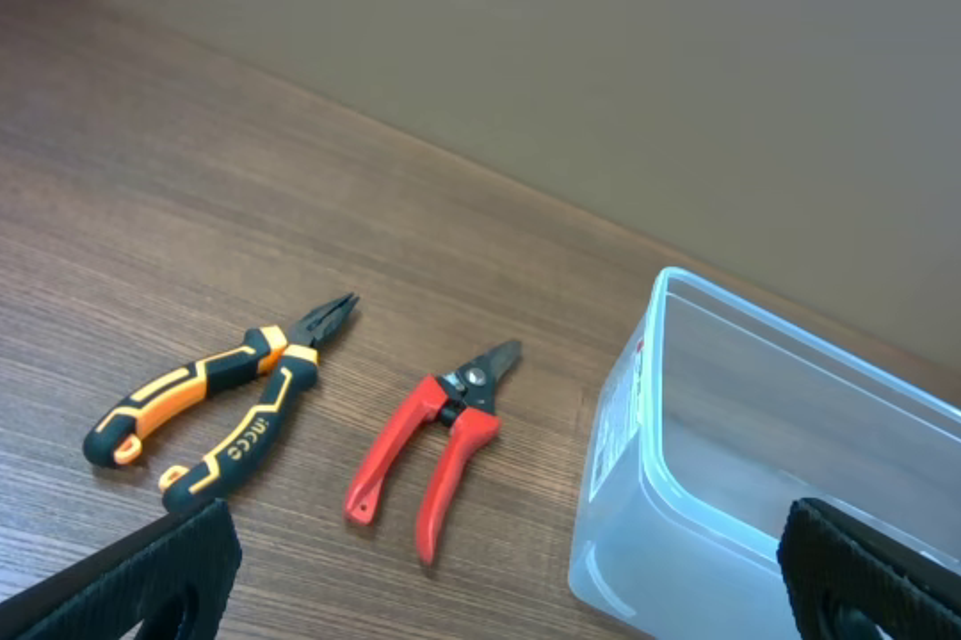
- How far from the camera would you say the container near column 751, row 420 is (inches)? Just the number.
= 14.6
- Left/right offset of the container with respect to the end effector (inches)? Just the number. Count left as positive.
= -6.0
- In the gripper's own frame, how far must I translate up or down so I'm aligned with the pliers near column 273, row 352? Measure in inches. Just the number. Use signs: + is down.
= 2.7
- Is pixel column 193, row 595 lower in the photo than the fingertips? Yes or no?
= Yes.
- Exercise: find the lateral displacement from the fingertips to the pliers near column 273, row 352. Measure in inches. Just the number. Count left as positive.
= 4.7
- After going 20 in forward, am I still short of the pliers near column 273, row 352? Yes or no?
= No.
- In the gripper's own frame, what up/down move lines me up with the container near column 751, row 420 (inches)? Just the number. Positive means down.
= 5.9
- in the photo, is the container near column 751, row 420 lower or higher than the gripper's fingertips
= Higher.
